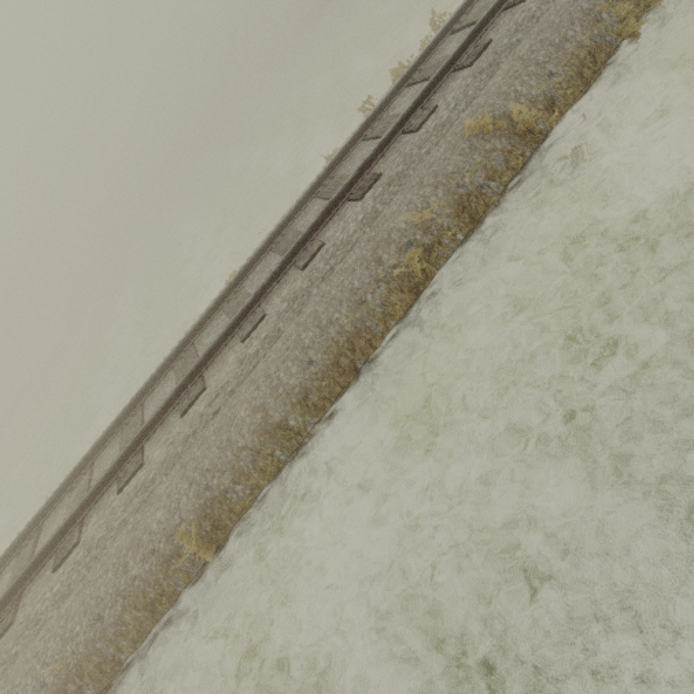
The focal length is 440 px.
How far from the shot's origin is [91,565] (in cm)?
649

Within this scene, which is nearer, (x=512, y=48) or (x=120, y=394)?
(x=512, y=48)

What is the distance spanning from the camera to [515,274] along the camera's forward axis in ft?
17.5

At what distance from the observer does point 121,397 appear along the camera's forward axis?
15583mm

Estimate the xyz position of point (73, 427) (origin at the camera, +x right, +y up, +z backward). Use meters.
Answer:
(-10.48, -3.02, -18.07)

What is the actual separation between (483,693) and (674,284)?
372 cm

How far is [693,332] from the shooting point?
3.47 metres

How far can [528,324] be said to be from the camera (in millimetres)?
4765

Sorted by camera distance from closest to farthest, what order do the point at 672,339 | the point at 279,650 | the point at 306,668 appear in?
the point at 672,339 < the point at 306,668 < the point at 279,650

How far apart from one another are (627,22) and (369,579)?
743 cm

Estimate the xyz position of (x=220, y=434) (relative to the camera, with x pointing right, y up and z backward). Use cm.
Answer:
(-163, -112, -598)

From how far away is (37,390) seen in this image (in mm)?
29168

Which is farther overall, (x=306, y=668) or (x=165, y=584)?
(x=165, y=584)

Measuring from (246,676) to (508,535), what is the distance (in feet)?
11.0

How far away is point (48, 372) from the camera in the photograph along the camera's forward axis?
3059 centimetres

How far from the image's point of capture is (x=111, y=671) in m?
5.68

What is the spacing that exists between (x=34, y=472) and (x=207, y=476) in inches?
642

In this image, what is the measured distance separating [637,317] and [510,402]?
1.42 metres

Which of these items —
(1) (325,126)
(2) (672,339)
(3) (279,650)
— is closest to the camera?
(2) (672,339)

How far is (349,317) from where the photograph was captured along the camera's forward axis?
18.5 ft

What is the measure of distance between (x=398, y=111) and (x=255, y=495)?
6.95 m

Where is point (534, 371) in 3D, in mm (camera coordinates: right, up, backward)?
(1936, -237, -4395)

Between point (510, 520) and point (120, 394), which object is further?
point (120, 394)
